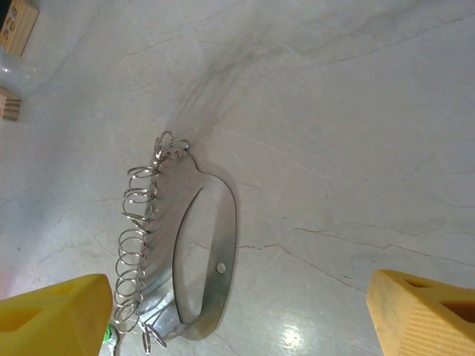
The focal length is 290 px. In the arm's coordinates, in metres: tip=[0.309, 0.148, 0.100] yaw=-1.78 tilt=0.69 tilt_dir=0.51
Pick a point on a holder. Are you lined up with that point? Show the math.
Holder: at (223, 245)
Going straight down, the gripper lands at: (311, 243)
Offset right in the image ~ -0.061 m
Offset up in the image ~ -0.007 m
Image right, in the arm's axes = (cos(yaw), sin(yaw)) = (cos(-1.78), sin(-1.78)) = (-0.208, -0.978)
Image up, in the arm's axes = (-sin(yaw), cos(yaw)) = (0.978, -0.208)
Move = offset right * image right + offset up * image up = -0.061 * (-0.208, -0.978) + (-0.007) * (0.978, -0.208) = (0.006, 0.061) m
New position = tip + move = (0.309, 0.148) + (0.006, 0.061) = (0.315, 0.209) m
Length of the move = sqrt(0.006**2 + 0.061**2) = 0.061 m
Lined up (within 0.02 m)? 0.061 >= 0.02, so no
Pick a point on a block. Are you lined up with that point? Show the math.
Block: at (14, 21)
Going straight down, the gripper lands at: (311, 243)
Offset right in the image ~ -0.317 m
Offset up in the image ~ 0.220 m
Image right, in the arm's axes = (cos(yaw), sin(yaw)) = (cos(-1.78), sin(-1.78)) = (-0.208, -0.978)
Image up, in the arm's axes = (-sin(yaw), cos(yaw)) = (0.978, -0.208)
Move = offset right * image right + offset up * image up = -0.317 * (-0.208, -0.978) + 0.220 * (0.978, -0.208) = (0.281, 0.264) m
New position = tip + move = (0.309, 0.148) + (0.281, 0.264) = (0.590, 0.412) m
Length of the move = sqrt(0.281**2 + 0.264**2) = 0.386 m
Lined up (within 0.02 m)? 0.386 >= 0.02, so no
